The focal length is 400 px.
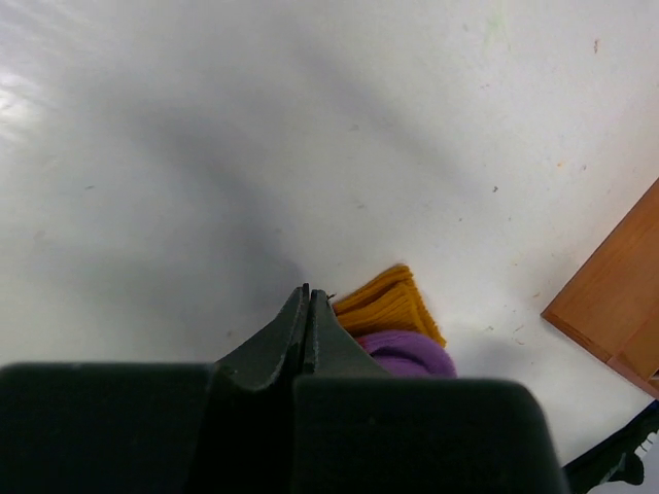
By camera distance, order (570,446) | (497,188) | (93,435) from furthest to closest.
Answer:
(570,446)
(497,188)
(93,435)

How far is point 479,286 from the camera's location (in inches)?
9.06

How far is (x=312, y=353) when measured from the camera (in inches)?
3.42

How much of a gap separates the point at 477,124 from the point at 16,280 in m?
0.180

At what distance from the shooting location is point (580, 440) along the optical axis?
462mm

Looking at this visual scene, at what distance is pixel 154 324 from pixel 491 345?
0.213m

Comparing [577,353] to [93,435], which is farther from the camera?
[577,353]

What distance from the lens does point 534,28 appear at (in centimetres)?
16.1

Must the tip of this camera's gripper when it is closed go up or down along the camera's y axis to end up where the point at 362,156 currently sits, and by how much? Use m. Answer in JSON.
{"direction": "up", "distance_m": 0.054}

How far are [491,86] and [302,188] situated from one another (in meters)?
0.091

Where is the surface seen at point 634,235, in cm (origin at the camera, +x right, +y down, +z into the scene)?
(19.5, -0.9, 25.4)

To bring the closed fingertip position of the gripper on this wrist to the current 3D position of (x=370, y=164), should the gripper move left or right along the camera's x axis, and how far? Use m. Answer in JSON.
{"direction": "right", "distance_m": 0.023}

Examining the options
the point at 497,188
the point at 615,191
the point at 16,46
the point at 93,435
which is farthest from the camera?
the point at 615,191

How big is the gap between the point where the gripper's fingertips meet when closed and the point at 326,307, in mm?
28

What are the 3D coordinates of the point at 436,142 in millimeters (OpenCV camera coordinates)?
(45, -45, 168)

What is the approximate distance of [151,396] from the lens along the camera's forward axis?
33 mm

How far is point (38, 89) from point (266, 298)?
103 millimetres

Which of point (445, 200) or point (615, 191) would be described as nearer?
point (445, 200)

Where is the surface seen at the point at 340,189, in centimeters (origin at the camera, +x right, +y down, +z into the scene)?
(0.5, -2.4, 15.9)

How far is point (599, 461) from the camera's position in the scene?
49.3 cm

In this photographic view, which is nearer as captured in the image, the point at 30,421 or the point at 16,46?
the point at 30,421

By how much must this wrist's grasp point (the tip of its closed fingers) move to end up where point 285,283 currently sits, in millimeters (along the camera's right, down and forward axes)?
(-12, -3, 20)

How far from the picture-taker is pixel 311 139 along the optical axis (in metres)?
0.144

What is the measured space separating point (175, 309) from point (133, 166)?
5.7 centimetres

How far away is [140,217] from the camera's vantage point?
0.431 ft

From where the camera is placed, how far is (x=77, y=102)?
10.9cm

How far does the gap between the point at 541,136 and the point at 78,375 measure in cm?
21.2
